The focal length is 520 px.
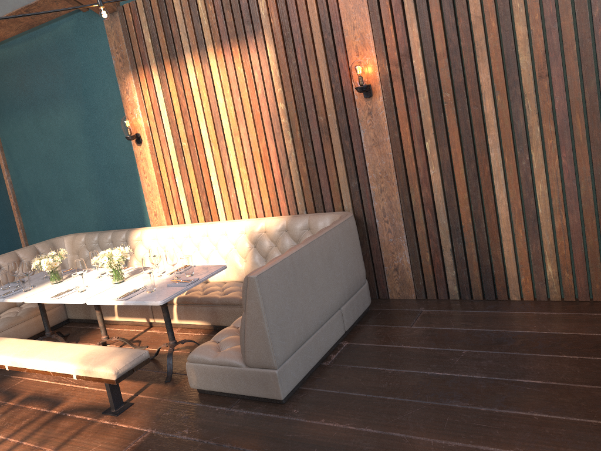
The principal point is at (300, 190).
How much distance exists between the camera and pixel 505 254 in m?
4.08

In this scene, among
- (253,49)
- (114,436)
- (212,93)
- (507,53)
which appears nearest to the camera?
(114,436)

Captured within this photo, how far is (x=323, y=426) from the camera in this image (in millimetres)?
2947

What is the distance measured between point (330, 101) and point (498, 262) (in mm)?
1929

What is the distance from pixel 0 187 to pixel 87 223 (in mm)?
1575

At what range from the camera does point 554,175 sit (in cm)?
380

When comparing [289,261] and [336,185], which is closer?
[289,261]

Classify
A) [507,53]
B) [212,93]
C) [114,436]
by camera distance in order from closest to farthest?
[114,436], [507,53], [212,93]

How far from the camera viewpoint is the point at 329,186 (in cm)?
473

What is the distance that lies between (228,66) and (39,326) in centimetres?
333

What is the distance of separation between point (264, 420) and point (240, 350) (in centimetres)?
48

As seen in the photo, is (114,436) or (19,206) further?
(19,206)

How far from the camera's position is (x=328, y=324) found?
3790 mm

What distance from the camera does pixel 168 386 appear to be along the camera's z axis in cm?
379

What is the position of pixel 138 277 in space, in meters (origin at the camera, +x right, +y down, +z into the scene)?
(-1.37, 0.74, 4.39)

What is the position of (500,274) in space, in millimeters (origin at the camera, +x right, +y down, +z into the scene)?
(1591, 669, 4134)

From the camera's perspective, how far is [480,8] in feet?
12.5

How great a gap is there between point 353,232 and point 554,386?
6.16 ft

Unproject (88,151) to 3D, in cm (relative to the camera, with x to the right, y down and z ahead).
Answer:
(-256, -47, 627)

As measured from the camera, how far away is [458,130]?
4061 millimetres

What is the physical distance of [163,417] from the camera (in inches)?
133

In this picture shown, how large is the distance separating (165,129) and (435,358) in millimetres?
3578

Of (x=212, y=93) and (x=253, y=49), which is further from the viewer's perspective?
(x=212, y=93)
